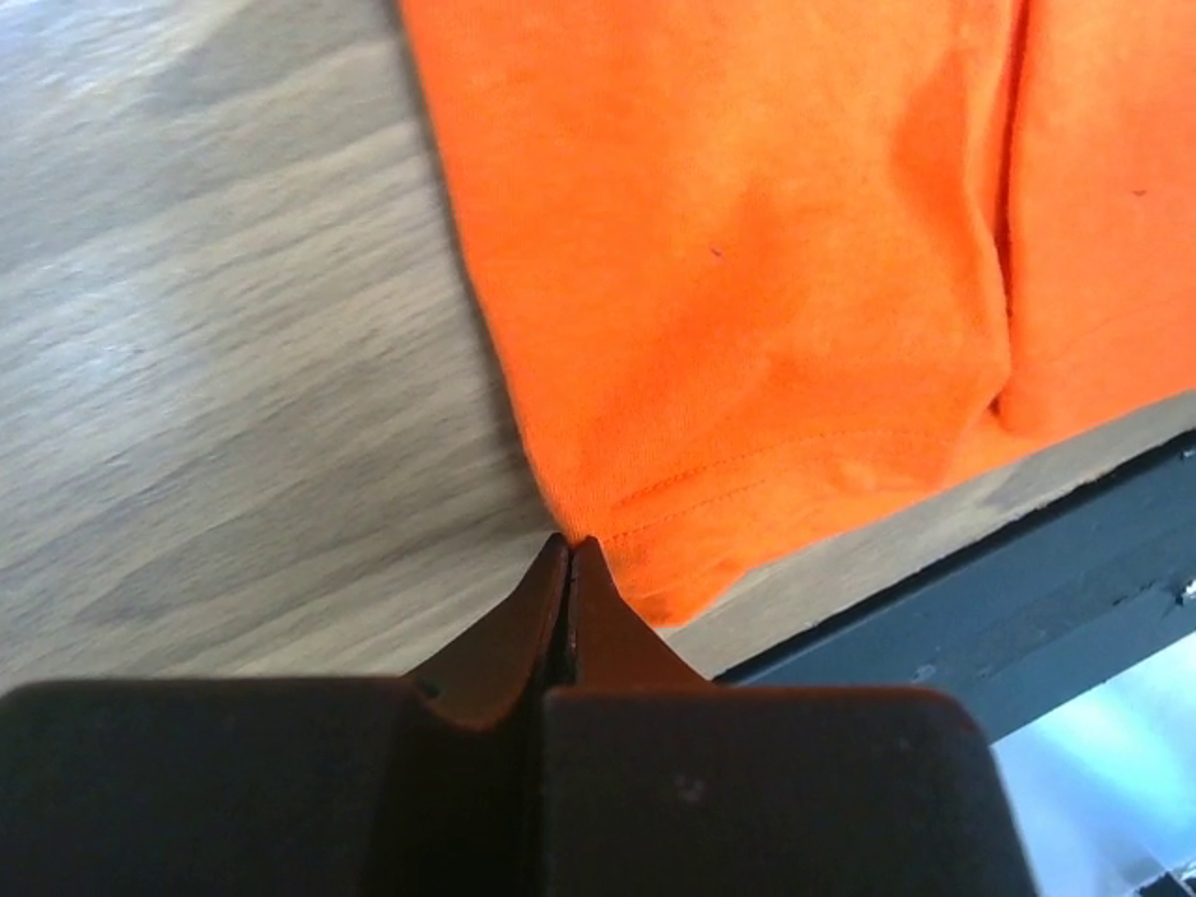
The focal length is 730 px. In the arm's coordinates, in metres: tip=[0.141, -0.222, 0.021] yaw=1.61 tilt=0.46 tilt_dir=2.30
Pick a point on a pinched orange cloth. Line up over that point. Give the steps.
Pinched orange cloth: at (811, 260)
Going straight down, the gripper lands at: (555, 519)
Offset right in the image ≈ 0.053 m
Offset up in the image ≈ 0.051 m
Image right, in the arm's axes = (cos(yaw), sin(yaw)) = (cos(1.61), sin(1.61)) = (-0.039, 0.999)
Image up, in the arm's axes = (-sin(yaw), cos(yaw)) = (-0.999, -0.039)
Move = offset right × image right + offset up × image up = 0.053 × (-0.039, 0.999) + 0.051 × (-0.999, -0.039) = (-0.053, 0.051) m
New position = tip + move = (0.141, -0.222) + (-0.053, 0.051) = (0.088, -0.171) m
Distance to move = √((-0.053)² + 0.051²) = 0.074 m
Lined up before moving (within 0.02 m)? 0.074 ≥ 0.02, so no
